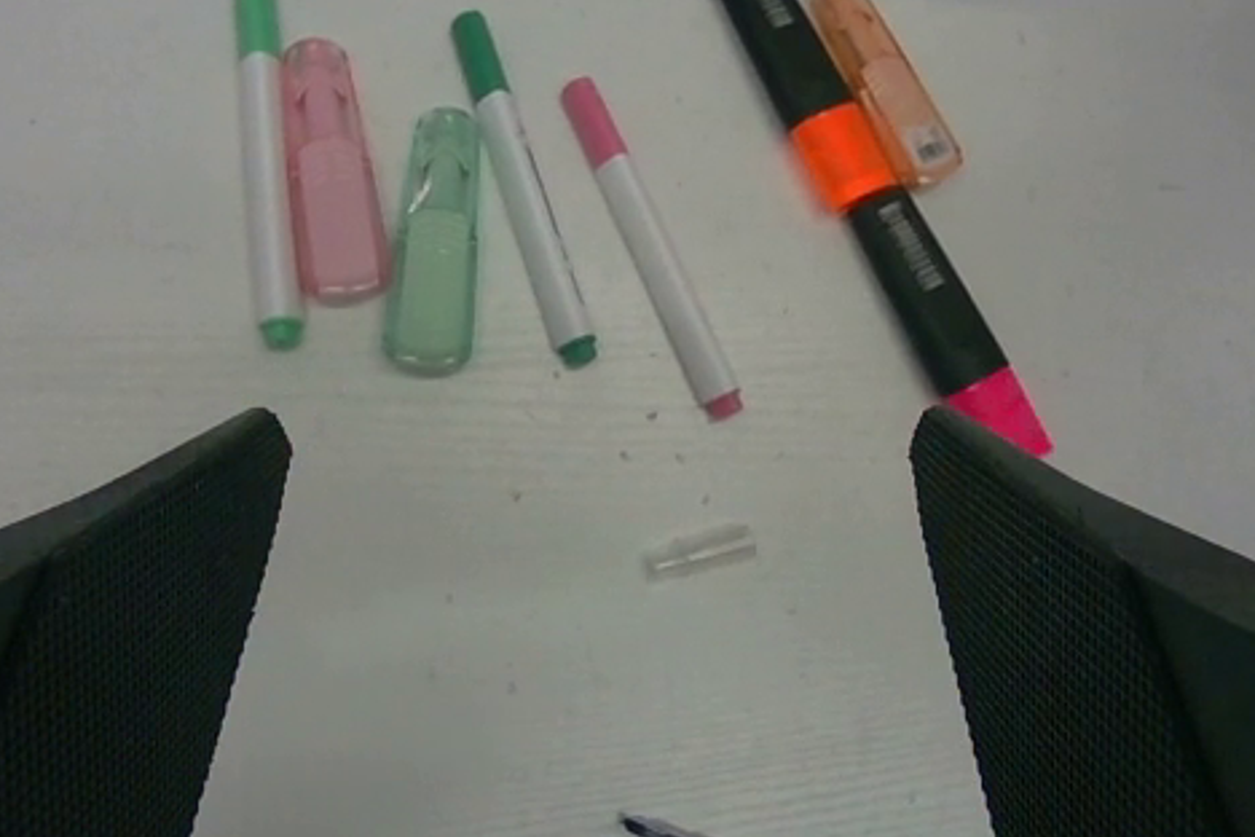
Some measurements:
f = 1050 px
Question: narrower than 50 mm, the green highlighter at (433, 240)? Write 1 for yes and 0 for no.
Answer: 1

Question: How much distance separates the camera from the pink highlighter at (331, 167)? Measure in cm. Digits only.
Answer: 32.1

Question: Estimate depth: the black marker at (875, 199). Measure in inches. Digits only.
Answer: 14.2

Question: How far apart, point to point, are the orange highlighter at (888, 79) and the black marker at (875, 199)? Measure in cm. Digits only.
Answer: 4.6

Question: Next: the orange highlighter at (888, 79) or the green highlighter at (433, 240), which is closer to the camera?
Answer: green highlighter

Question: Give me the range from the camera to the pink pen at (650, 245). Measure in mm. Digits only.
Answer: 344

